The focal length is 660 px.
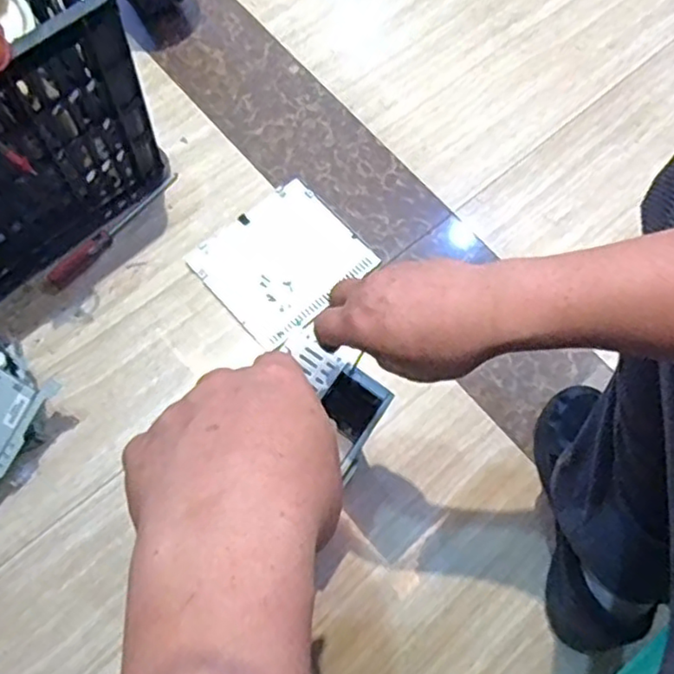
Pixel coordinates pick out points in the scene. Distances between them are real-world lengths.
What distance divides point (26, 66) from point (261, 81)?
0.393 metres

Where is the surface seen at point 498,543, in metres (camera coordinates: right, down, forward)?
(0.172, 0.219, 0.698)

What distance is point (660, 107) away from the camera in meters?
0.903

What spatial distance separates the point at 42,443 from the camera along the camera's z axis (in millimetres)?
707

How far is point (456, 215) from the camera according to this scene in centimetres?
83.5

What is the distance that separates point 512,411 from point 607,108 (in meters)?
0.469

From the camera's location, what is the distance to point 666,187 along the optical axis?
45.2 centimetres

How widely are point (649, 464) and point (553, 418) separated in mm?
192

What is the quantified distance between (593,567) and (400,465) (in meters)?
0.216

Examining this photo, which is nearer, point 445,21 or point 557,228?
point 557,228

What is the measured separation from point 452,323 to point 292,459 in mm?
179

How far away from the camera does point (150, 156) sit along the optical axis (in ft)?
2.606

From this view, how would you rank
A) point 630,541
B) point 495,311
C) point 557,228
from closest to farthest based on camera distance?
1. point 495,311
2. point 630,541
3. point 557,228

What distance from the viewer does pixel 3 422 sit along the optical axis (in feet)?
2.185

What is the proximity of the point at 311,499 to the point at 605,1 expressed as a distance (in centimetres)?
100.3

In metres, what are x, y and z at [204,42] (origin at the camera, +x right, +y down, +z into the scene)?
(-0.185, -0.410, 0.913)

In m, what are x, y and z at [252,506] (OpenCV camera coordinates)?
(-0.027, 0.053, 0.208)

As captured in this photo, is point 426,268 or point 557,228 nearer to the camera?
point 426,268

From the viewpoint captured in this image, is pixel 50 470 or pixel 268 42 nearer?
pixel 50 470

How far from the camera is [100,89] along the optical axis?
2.106 feet

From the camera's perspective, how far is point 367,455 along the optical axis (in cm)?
72.0

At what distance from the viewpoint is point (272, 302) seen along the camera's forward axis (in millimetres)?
780

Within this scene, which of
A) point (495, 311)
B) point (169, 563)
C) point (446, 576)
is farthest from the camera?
point (446, 576)
